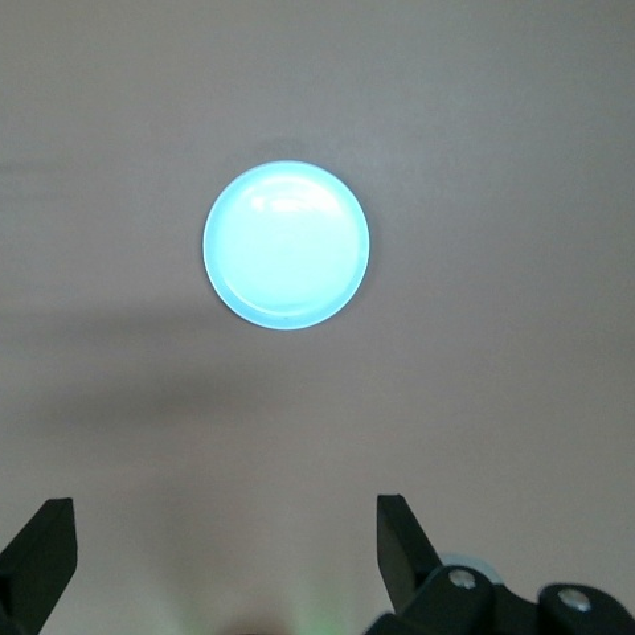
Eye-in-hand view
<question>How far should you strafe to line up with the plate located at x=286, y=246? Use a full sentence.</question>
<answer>The left-right offset of the plate located at x=286, y=246 with respect to the end effector is 4.5 cm right.</answer>
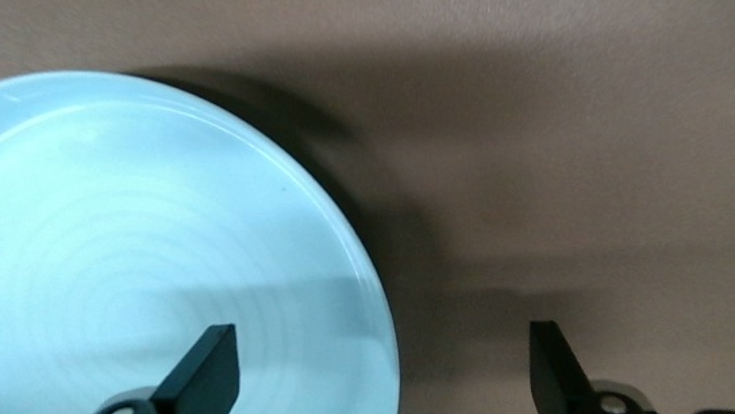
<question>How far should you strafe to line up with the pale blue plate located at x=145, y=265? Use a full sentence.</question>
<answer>The left-right offset of the pale blue plate located at x=145, y=265 with respect to the end effector is 8.3 cm left.</answer>
